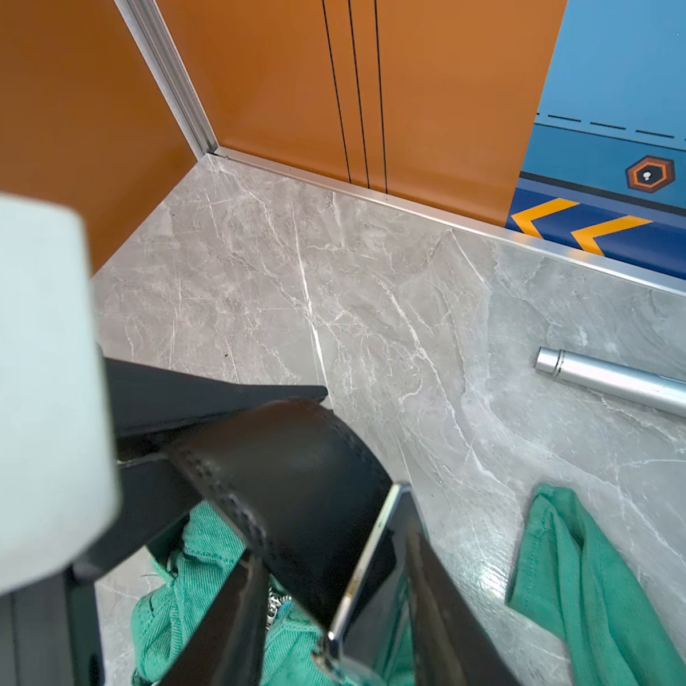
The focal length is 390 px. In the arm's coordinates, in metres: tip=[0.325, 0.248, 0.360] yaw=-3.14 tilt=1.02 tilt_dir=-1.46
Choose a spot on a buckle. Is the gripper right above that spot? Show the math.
Buckle: at (370, 565)
Where the gripper would land: (341, 553)
Offset right in the picture ≈ 0.008 m
Offset up in the picture ≈ -0.002 m
Picture right, in the arm's axes = (cos(yaw), sin(yaw)) = (cos(-3.14), sin(-3.14)) = (-1.000, -0.002)
Picture up, in the arm's axes = (-sin(yaw), cos(yaw)) = (0.002, -1.000)
Move = offset right × picture right + offset up × picture up = 0.008 × (-1.000, -0.002) + (-0.002) × (0.002, -1.000) = (-0.008, 0.002) m
New position = tip + move = (0.325, 0.248) + (-0.008, 0.002) = (0.317, 0.250) m
Length of the move = √((-0.008)² + 0.002²) = 0.008 m
Lined up (within 0.02 m)? 0.008 < 0.02, so yes
